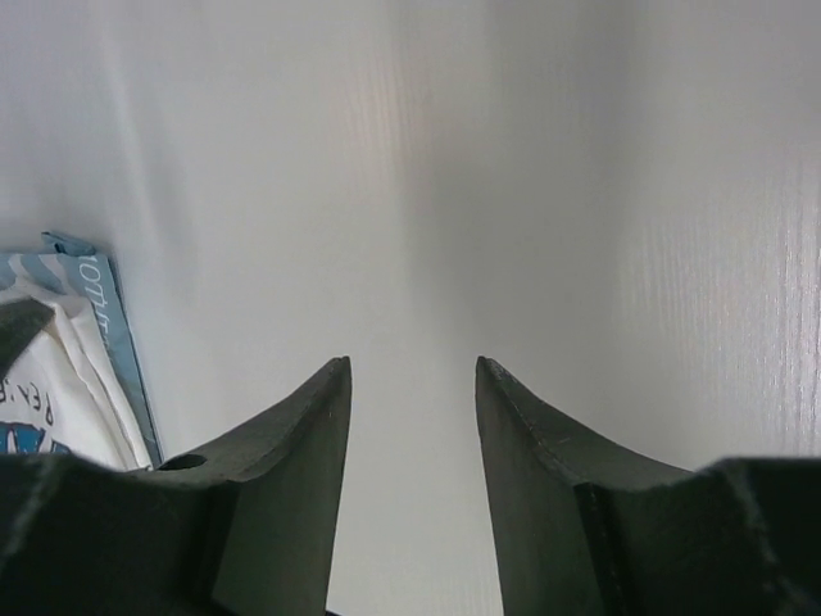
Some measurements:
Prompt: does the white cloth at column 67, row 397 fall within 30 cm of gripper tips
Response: no

